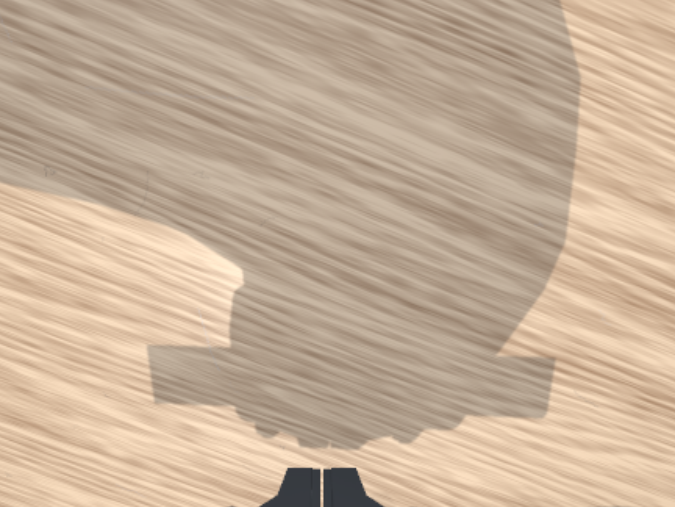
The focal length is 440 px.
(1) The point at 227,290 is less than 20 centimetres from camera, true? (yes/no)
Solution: yes
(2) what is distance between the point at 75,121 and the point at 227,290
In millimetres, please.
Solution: 66
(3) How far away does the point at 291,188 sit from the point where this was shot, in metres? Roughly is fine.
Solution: 0.13
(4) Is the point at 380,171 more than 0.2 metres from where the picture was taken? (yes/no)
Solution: no
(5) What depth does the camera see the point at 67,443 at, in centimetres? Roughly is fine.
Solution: 15
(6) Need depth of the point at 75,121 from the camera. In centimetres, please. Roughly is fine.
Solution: 13
